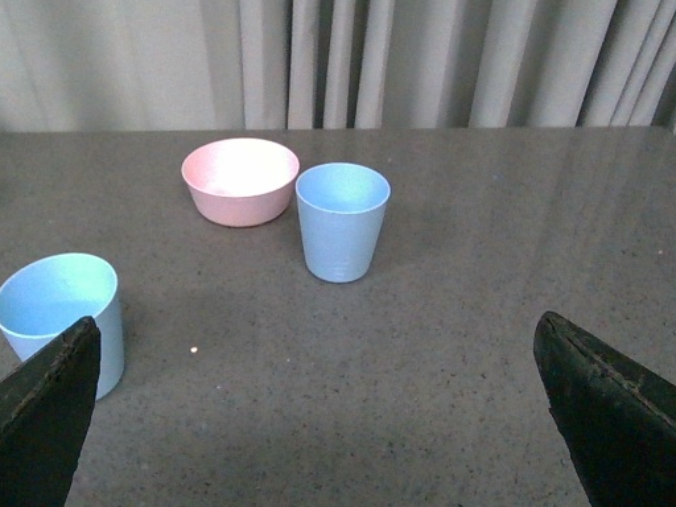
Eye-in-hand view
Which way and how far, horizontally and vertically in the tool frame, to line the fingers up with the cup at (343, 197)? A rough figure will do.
Right: 54 mm, down: 153 mm.

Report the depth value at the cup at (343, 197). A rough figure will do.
Approximately 465 mm.

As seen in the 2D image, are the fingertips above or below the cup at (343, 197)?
Below.

